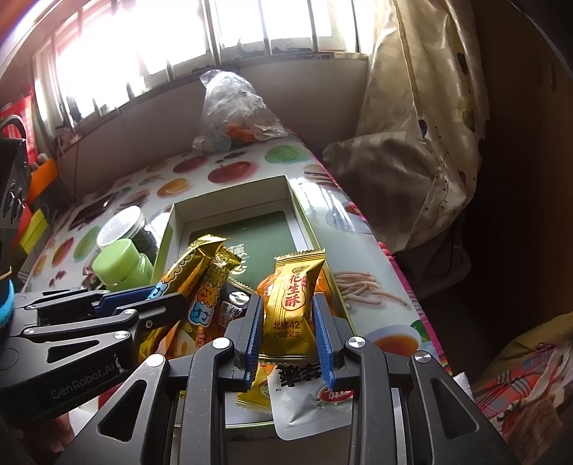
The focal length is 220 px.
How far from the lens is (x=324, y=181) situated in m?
0.306

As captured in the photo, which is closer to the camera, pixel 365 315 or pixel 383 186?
pixel 365 315

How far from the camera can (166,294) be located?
0.434 ft

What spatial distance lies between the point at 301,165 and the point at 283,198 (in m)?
0.107

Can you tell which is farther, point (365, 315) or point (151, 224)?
point (151, 224)

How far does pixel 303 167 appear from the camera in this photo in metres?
0.344

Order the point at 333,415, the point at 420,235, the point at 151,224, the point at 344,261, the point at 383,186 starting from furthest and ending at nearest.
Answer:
the point at 383,186 > the point at 420,235 > the point at 151,224 > the point at 344,261 > the point at 333,415

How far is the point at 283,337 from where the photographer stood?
107mm

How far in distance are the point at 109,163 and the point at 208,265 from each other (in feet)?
2.210

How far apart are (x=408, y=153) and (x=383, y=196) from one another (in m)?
0.127

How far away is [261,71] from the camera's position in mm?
466

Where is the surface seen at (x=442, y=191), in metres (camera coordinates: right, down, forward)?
(0.366, -0.120, 0.409)

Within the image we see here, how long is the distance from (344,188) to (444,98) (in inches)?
14.66

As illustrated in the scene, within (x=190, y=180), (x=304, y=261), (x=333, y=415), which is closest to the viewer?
(x=333, y=415)

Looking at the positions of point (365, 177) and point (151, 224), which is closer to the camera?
point (151, 224)

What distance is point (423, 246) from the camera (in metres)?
0.494

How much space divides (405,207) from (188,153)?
0.582 metres

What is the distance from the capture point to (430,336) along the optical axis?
0.136m

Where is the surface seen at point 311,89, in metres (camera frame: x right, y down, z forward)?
(0.073, -0.443, 0.519)

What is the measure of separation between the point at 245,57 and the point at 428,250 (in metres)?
0.727

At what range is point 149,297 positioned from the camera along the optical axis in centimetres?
12.8

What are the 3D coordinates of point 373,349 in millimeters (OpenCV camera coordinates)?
(34, 41, 74)

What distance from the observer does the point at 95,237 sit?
1.015 feet
